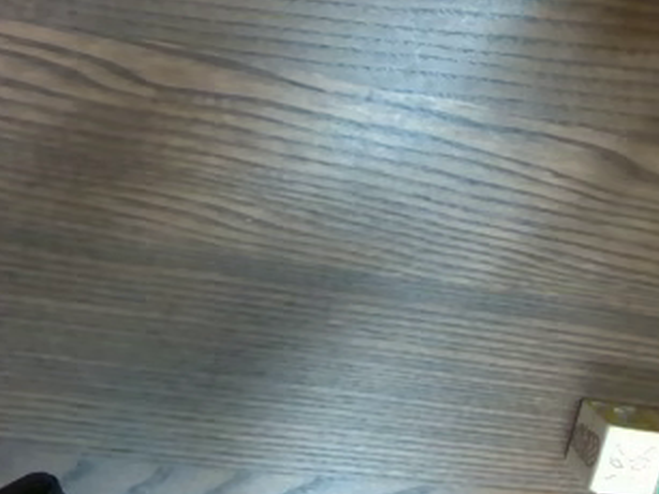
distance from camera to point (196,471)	11.5 inches.
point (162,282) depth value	10.9 inches.
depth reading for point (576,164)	11.0 inches.
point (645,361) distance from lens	11.7 inches.
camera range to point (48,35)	10.2 inches.
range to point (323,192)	10.8 inches.
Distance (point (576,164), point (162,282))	6.8 inches.
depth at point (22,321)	10.9 inches.
